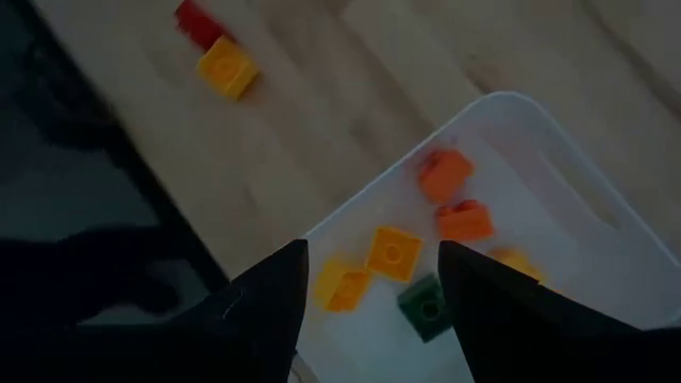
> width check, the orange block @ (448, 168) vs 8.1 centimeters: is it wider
No.
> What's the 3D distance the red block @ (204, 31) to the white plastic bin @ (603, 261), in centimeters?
Approx. 32.6 centimeters.
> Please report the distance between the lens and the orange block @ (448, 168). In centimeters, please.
Approx. 22.3 centimeters.
